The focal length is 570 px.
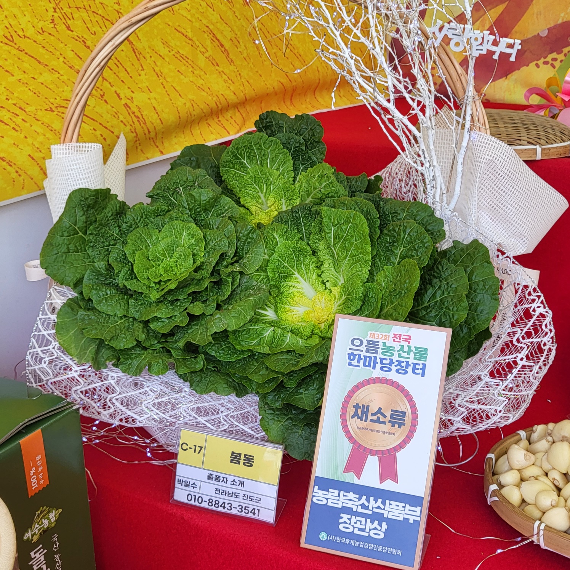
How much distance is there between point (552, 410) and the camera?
1152 millimetres

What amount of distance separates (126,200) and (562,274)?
107cm

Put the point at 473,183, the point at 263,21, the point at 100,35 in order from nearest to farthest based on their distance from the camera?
1. the point at 473,183
2. the point at 100,35
3. the point at 263,21

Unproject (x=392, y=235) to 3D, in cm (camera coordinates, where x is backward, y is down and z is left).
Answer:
(-87, -8, -16)

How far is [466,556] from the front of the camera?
2.60 ft

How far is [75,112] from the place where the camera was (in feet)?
3.20

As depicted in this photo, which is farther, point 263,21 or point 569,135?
point 263,21

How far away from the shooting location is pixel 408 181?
1150 mm

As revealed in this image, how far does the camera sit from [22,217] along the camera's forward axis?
121cm

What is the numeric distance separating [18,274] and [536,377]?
3.43 ft

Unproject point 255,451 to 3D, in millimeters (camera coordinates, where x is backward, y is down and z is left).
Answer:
(-814, 239, 43)

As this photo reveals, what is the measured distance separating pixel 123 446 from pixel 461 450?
0.62m

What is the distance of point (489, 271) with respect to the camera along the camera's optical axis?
0.83 metres

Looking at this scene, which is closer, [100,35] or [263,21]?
[100,35]

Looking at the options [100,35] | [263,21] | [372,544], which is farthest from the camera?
[263,21]

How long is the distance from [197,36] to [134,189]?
0.43 metres

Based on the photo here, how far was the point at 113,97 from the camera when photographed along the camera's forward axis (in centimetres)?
130

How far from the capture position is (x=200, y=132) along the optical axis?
5.18 feet

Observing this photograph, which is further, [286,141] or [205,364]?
[286,141]

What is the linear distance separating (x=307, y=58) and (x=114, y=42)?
1.14m

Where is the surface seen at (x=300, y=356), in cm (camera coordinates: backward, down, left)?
(-83, 11, -2)

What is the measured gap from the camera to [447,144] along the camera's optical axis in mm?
1055

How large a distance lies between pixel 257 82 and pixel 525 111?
0.77 meters
